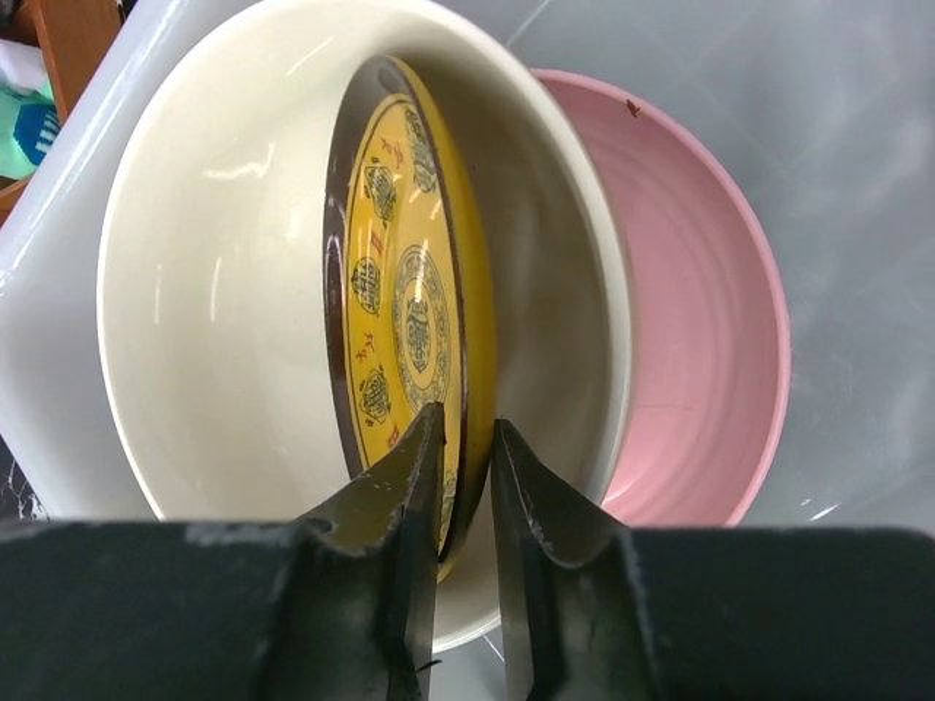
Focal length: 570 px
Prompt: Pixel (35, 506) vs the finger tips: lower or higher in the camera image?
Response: Lower

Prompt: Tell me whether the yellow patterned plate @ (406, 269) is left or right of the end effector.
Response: left

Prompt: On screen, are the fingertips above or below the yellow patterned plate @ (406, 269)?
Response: Below

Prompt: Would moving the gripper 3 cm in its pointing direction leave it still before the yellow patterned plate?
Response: Yep

